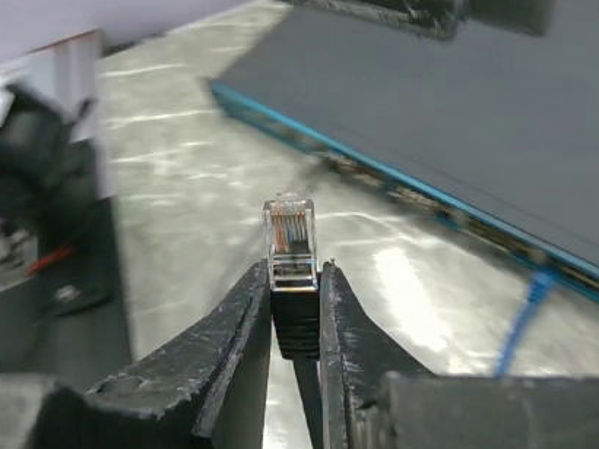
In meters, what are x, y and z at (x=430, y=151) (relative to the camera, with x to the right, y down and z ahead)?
(0.109, -0.061, 0.475)

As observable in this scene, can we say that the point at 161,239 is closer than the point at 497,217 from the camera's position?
No

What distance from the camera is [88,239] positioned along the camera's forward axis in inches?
21.29

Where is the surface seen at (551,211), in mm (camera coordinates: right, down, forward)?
(188, -10, 423)

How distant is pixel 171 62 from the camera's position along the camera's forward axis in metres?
0.674

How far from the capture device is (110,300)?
0.506 metres

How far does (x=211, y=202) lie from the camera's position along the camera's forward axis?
21.57 inches

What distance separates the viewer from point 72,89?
2.208ft

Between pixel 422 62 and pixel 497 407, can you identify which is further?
pixel 422 62

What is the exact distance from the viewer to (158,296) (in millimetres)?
505

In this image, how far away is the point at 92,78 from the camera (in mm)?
680

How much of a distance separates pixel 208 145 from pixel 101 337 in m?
0.214

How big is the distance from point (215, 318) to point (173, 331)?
0.397 metres

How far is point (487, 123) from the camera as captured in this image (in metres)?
0.478

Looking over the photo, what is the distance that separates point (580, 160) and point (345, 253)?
0.202 m

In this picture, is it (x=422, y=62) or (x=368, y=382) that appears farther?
(x=422, y=62)

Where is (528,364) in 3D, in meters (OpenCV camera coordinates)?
(0.165, 0.101, 0.411)

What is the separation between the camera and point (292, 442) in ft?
1.366

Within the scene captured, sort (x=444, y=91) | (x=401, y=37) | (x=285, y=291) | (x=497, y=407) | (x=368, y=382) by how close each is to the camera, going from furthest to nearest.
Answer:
(x=401, y=37) → (x=444, y=91) → (x=285, y=291) → (x=368, y=382) → (x=497, y=407)

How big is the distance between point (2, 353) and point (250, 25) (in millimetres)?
438

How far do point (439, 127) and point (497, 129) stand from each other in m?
0.048

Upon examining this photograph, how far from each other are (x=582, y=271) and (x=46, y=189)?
16.46 inches

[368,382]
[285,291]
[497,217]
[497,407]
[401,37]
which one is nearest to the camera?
[497,407]
